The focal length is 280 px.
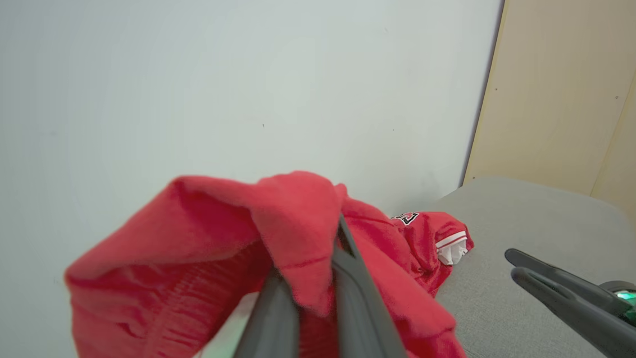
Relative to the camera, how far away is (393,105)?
95.7cm

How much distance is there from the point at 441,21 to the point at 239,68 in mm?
865

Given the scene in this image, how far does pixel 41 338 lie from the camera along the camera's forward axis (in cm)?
39.9

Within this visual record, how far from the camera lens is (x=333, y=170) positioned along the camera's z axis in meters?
0.82

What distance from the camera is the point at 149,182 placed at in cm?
47.4

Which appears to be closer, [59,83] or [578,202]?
[59,83]

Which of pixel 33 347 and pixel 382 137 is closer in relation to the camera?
pixel 33 347

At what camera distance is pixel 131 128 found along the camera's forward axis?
438 millimetres

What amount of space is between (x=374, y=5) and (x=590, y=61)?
41.51 inches

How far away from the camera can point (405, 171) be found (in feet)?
3.73

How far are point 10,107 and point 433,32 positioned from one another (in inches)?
45.49

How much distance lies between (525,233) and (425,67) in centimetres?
67.5

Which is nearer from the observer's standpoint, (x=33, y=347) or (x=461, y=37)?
(x=33, y=347)

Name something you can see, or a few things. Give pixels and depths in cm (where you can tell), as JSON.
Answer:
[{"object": "tan panel", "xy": [580, 81], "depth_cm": 117.7}, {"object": "red garment", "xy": [220, 261]}]

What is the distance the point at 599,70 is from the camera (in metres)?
1.11

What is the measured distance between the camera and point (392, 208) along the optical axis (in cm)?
114.5

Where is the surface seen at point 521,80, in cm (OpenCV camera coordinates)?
(96.1, -46.6, 130.8)

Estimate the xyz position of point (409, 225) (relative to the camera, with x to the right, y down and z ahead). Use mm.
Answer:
(170, 85, 502)
